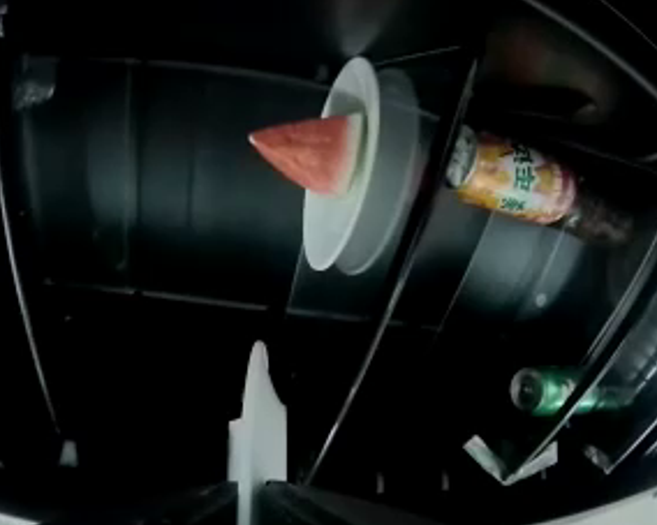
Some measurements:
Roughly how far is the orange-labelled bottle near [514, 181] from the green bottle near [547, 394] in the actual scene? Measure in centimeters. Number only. 26.0
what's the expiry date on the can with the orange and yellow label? Can't tell, no expiry date is readable in this photo.
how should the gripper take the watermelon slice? gently, so it doesn't get squashed
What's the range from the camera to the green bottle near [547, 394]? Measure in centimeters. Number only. 37.6
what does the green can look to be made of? It looks like thin metal, probably aluminium.
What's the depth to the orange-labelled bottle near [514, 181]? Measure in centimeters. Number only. 27.8
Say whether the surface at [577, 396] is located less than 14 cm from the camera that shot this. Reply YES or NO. NO.
